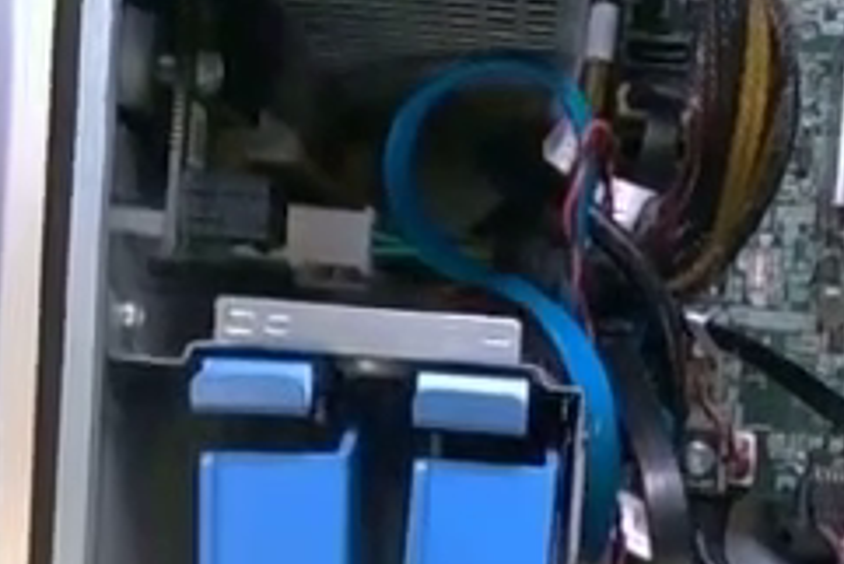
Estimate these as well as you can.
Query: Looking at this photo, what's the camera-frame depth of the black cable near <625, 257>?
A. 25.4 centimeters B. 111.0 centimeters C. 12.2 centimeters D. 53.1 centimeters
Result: A
